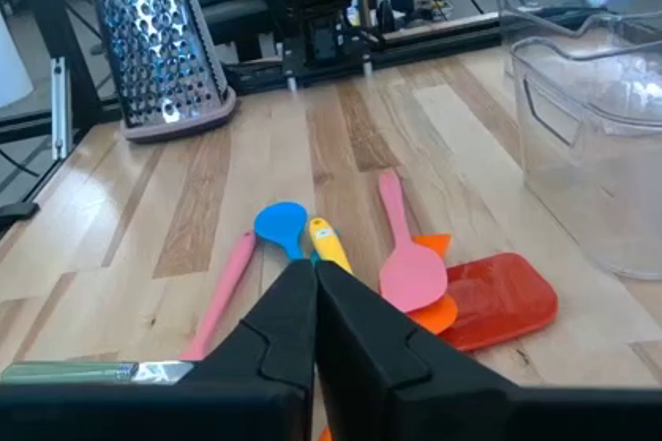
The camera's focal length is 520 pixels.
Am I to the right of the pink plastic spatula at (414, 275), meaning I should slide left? no
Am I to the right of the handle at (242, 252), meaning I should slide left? yes
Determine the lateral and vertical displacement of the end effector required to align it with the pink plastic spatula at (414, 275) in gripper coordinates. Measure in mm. The alignment correction needed for the pink plastic spatula at (414, 275) in the end effector's frame is 75 millimetres right and 94 millimetres down.
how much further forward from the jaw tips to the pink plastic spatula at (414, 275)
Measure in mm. Depth-wise, along the approach, the pink plastic spatula at (414, 275) lies in front of the fingers by 171 millimetres.
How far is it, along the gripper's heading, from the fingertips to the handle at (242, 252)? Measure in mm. Depth-wise, along the approach, the handle at (242, 252) lies in front of the fingers by 261 millimetres.
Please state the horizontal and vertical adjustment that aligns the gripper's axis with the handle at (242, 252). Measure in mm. To line the gripper up with the handle at (242, 252) in its own frame, it should move 32 millimetres left and 124 millimetres down.
